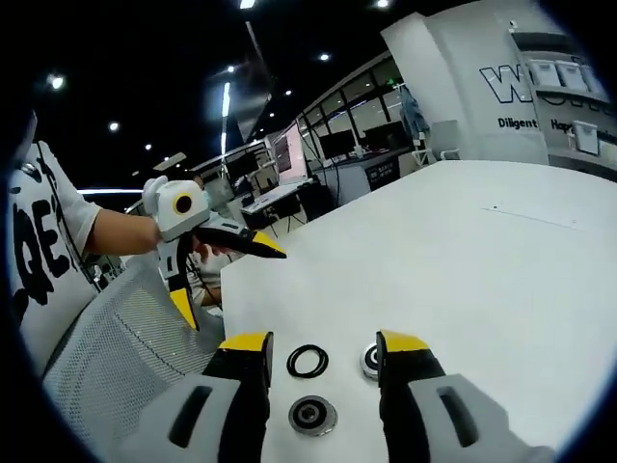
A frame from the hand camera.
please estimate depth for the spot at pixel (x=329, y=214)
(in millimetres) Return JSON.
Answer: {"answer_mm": 682}
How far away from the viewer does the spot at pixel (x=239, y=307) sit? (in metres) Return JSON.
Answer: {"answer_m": 0.356}
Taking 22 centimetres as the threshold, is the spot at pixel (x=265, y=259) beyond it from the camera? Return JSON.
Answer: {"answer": true}
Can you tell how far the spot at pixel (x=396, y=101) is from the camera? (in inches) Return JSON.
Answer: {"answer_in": 105.7}
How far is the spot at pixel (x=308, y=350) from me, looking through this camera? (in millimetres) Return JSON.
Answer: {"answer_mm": 223}
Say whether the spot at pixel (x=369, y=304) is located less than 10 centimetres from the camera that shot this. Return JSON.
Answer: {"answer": false}
